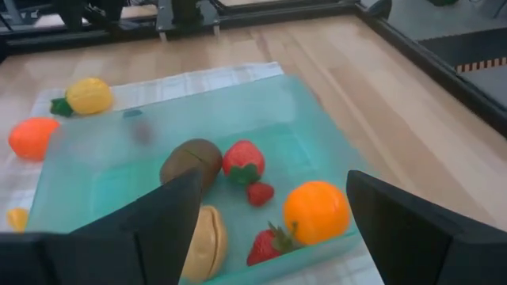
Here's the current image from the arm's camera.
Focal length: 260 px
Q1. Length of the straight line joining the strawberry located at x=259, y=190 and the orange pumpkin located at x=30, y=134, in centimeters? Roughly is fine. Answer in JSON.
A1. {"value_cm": 27}

